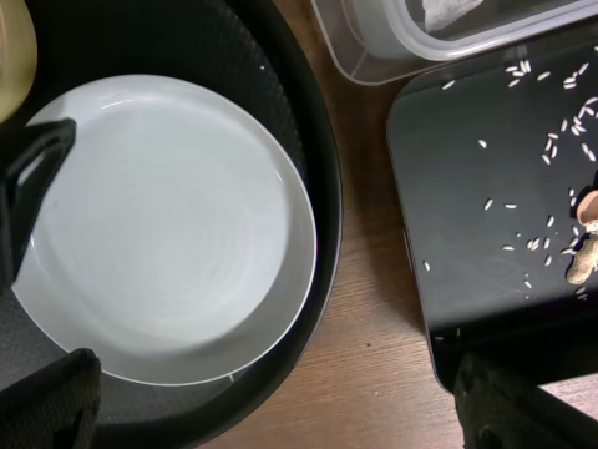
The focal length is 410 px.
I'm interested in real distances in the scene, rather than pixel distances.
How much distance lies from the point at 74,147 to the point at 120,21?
0.247 ft

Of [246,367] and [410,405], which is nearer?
[246,367]

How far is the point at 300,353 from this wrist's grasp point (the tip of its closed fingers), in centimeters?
16.4

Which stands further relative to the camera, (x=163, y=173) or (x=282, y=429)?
(x=282, y=429)

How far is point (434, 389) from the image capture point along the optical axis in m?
0.290

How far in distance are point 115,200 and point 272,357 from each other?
139 millimetres

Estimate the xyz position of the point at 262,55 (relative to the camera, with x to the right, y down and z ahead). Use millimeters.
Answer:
(-20, -92, 220)

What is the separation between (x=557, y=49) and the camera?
0.226 meters

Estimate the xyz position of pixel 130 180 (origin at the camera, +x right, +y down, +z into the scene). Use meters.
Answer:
(-0.101, -0.026, 0.235)

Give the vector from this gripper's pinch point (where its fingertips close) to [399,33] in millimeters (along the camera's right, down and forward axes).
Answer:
(37, -95, 33)

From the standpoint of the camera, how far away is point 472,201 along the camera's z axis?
0.249m

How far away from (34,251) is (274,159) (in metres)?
0.160

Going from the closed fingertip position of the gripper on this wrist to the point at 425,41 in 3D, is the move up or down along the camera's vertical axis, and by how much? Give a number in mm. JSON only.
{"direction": "up", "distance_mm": 92}

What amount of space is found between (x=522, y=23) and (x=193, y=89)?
149mm

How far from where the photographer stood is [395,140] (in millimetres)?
237

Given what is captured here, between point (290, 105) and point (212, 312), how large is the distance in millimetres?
138

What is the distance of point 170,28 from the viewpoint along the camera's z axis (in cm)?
21.6

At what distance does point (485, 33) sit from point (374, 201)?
0.128 meters

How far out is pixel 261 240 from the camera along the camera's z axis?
247 mm

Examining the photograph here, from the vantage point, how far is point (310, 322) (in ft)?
0.814

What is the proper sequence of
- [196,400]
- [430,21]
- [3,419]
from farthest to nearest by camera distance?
[196,400], [430,21], [3,419]

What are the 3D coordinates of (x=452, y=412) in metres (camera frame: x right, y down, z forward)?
(0.110, 0.135, 0.296)

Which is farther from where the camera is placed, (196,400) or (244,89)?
(196,400)

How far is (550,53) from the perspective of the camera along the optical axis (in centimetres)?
22.7

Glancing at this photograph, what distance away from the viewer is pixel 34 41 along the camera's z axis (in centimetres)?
20.4

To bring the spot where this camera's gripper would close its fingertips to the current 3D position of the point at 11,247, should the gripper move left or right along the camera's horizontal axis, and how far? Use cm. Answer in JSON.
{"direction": "left", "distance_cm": 11.1}

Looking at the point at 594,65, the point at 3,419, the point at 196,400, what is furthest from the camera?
the point at 196,400
